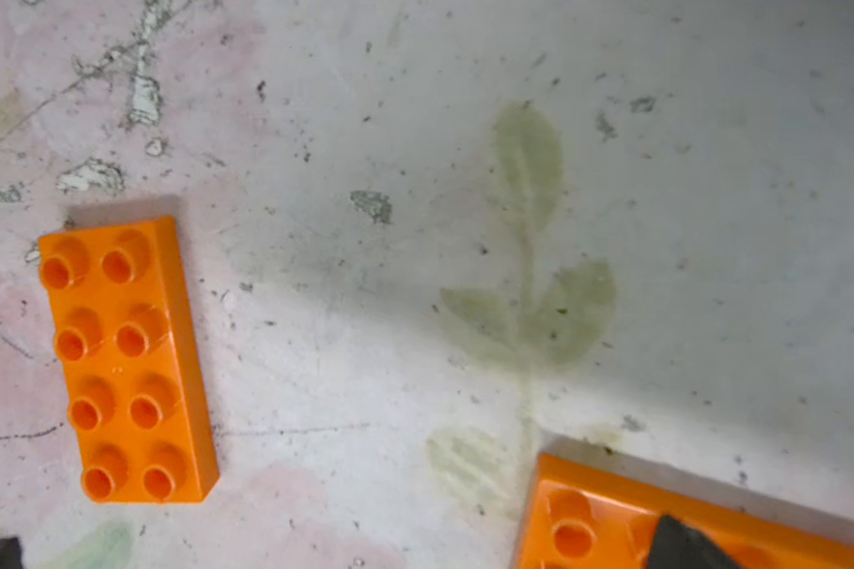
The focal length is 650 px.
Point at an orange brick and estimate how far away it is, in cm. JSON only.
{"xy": [108, 271], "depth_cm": 14.6}
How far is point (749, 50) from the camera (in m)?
0.12
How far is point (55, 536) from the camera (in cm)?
17.9
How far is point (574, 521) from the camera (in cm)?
12.7
